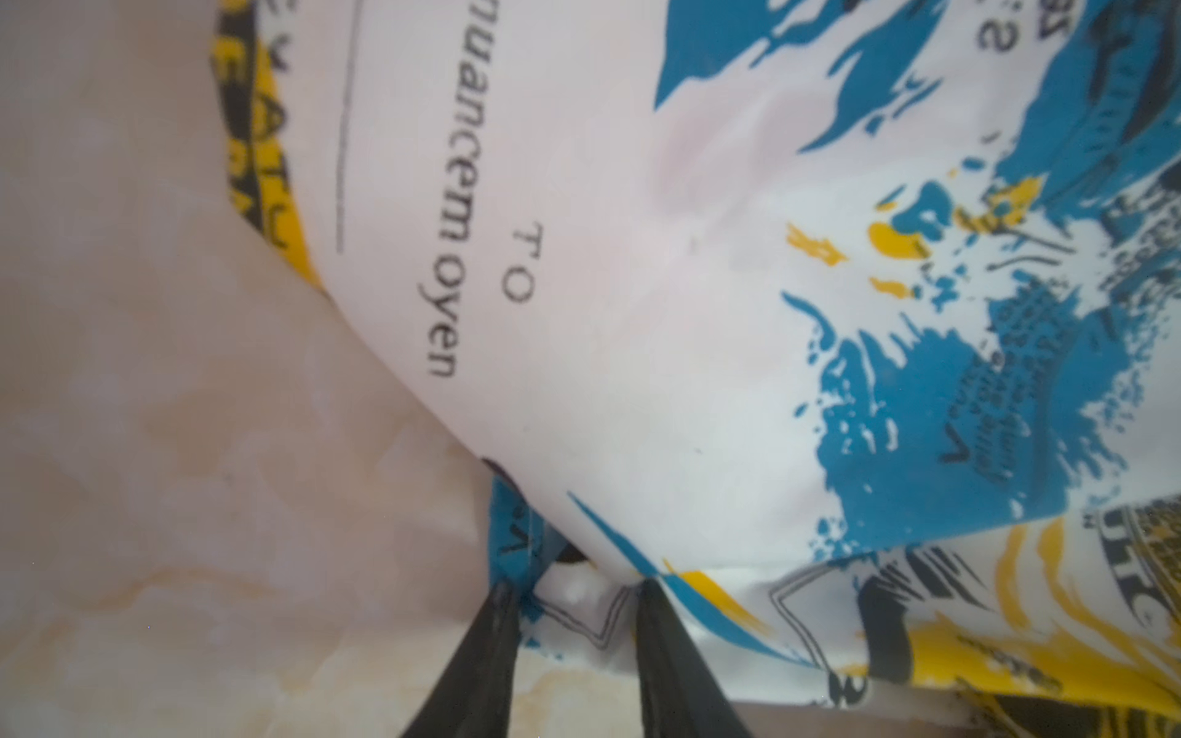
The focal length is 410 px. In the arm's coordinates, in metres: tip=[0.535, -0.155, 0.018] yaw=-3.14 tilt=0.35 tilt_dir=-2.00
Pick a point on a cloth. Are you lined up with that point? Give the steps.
Cloth: pixel (760, 262)
Spot straight below the gripper: (572, 598)
Gap right in the picture ~ 0.031 m
Gap up in the picture ~ 0.070 m
Picture right, in the arm's axes = (cos(yaw), sin(yaw)) = (cos(-3.14), sin(-3.14)) = (-1.000, -0.002)
Picture up, in the arm's axes = (-sin(yaw), cos(yaw)) = (0.002, -1.000)
Move = gap right * picture right + gap up * picture up = 0.031 * (-1.000, -0.002) + 0.070 * (0.002, -1.000) = (-0.031, -0.070) m
New position = tip + move = (0.535, -0.155) + (-0.031, -0.070) = (0.504, -0.225) m
Length of the move = sqrt((-0.031)**2 + (-0.070)**2) = 0.077 m
Lined up (within 0.02 m)? 0.077 >= 0.02, so no
